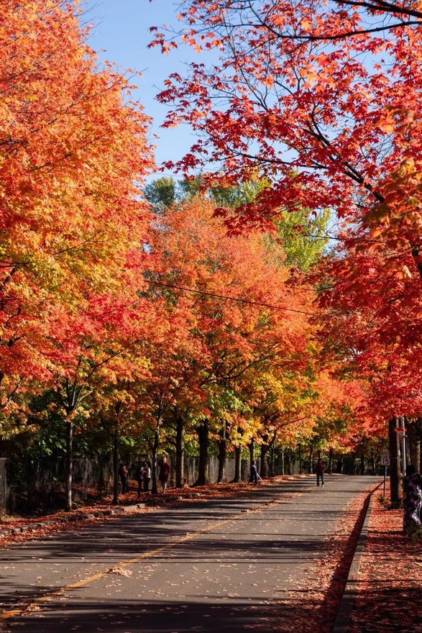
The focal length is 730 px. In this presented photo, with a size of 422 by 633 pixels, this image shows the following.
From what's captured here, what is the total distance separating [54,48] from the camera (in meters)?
12.9

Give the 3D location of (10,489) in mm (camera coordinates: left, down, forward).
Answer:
(8483, 7312, 30738)

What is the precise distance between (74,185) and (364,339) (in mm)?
7021

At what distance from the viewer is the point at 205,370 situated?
115ft

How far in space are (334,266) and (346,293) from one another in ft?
2.41

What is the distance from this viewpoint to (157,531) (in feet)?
60.2

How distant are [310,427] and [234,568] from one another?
54.5m

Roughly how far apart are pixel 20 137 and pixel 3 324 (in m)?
6.36

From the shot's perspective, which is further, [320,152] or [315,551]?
[315,551]

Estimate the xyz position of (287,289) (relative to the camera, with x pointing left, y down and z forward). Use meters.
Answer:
(-3.51, -1.24, 33.63)

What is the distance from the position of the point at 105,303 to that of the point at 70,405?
5.13m

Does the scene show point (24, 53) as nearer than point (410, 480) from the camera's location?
Yes

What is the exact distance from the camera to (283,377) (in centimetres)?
4139

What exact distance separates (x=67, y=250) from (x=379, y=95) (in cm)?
691

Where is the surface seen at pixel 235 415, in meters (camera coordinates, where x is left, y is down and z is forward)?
(-1.25, 5.07, 37.39)

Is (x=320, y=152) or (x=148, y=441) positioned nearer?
(x=320, y=152)

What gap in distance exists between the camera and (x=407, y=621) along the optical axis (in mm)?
8354

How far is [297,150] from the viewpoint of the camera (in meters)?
12.1

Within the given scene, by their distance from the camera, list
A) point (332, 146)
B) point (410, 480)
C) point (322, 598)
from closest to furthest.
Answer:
1. point (322, 598)
2. point (332, 146)
3. point (410, 480)

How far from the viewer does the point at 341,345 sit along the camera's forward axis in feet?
74.8

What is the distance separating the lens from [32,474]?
34.1 m

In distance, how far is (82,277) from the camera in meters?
16.3

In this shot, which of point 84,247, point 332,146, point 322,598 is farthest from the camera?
point 84,247
